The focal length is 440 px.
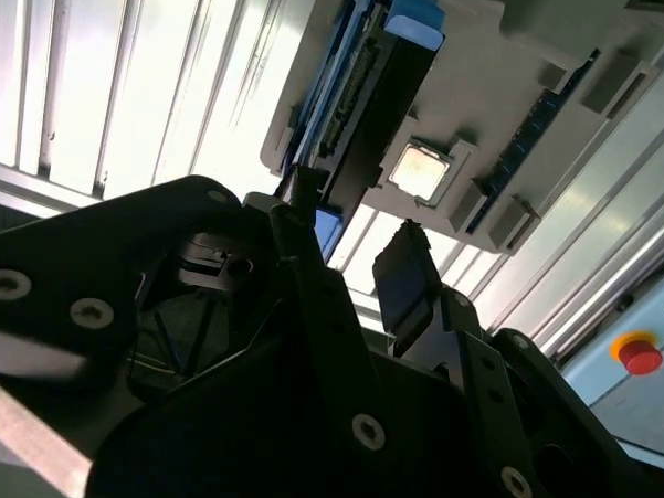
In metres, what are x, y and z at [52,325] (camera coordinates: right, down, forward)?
(-0.039, 0.011, 0.060)

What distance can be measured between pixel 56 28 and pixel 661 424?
0.622 meters

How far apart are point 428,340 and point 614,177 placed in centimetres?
29.9

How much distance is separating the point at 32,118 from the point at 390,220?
0.269m

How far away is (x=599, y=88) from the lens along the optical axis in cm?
27.7

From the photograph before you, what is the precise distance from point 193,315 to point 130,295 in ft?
4.521

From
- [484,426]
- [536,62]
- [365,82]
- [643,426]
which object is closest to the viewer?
[484,426]

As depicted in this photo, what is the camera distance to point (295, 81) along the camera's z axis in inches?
11.08

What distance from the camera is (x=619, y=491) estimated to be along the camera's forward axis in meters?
0.082

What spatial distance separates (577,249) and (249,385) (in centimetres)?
36.5

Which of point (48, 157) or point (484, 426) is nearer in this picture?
point (484, 426)

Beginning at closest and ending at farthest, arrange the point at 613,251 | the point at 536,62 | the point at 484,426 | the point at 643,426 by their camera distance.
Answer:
the point at 484,426
the point at 536,62
the point at 613,251
the point at 643,426

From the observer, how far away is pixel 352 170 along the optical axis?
0.512 feet

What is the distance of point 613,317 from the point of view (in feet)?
1.248

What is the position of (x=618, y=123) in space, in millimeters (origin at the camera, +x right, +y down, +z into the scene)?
(201, -88, 307)

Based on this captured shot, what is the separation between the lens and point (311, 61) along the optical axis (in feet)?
0.901

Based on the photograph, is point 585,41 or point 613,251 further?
point 613,251

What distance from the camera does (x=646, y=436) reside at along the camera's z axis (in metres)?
0.456

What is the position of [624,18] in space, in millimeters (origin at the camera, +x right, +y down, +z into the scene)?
(174, -138, 259)

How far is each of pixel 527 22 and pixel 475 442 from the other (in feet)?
0.427

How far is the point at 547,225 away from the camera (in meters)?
0.352

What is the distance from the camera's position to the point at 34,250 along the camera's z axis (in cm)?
6.9

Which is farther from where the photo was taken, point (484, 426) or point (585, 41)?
point (585, 41)
